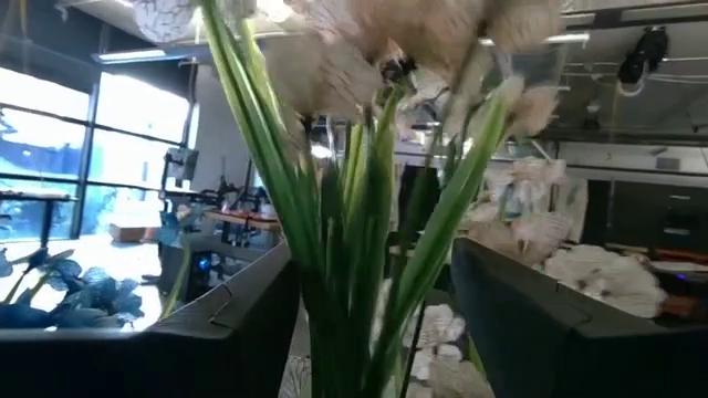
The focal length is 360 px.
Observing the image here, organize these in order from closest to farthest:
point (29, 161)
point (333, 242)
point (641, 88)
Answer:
1. point (333, 242)
2. point (29, 161)
3. point (641, 88)

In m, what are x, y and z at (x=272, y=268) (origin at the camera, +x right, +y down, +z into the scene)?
(-0.019, 0.017, 0.083)

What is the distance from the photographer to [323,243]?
0.105 meters

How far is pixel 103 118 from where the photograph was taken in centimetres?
421.9

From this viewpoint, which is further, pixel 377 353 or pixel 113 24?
pixel 113 24

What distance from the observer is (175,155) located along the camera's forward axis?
13.685 feet

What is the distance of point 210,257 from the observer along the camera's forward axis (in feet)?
11.356

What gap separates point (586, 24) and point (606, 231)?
139.6 centimetres

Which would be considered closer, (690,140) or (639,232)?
(639,232)

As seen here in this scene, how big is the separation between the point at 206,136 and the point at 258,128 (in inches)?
193.59

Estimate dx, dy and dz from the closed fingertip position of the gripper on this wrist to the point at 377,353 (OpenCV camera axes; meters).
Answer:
(-0.003, 0.029, -0.002)

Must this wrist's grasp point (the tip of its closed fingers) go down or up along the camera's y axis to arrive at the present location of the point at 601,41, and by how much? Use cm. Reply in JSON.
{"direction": "up", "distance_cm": 164.8}

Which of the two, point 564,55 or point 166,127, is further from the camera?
point 166,127

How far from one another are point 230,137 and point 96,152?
4.961ft

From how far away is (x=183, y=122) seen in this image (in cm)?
494.1

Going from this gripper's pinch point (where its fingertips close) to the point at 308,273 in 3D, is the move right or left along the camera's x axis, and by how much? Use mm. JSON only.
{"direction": "left", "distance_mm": 23}

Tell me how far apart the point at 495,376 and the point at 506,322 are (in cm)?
1.6

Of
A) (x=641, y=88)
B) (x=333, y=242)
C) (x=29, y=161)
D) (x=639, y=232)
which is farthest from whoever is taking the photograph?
(x=641, y=88)

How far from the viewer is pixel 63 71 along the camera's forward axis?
3932 mm

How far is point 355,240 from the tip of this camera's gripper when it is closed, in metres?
0.012

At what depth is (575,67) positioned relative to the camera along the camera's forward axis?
4.239 meters

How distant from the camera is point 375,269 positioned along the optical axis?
0.350 feet

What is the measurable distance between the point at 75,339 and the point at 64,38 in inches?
210.42

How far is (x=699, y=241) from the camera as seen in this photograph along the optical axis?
7.467 ft

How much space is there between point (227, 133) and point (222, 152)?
10.69 inches

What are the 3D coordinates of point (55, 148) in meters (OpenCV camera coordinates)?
(-3.231, -0.512, 3.867)

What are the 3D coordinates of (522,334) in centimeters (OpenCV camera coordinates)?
(3.4, 2.8, 7.2)
